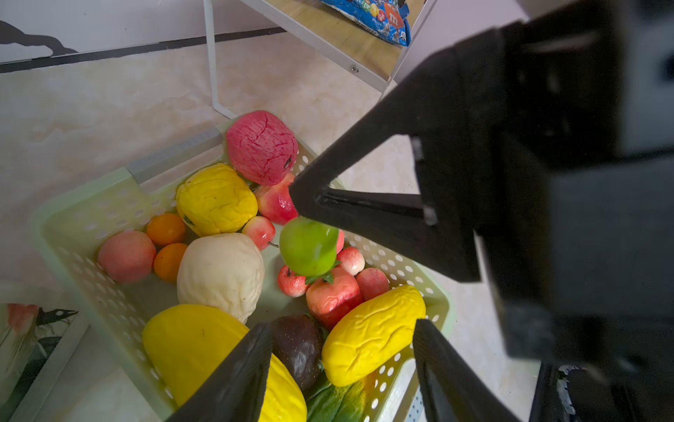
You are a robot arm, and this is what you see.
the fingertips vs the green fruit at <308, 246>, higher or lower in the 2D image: lower
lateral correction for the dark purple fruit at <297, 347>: left
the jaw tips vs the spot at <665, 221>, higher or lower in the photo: lower
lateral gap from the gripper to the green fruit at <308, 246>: 0.6 inches left
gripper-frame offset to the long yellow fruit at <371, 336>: 1.1 inches right, 3.9 inches down, 2.7 inches forward
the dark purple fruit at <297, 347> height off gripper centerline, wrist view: 3.9 inches down
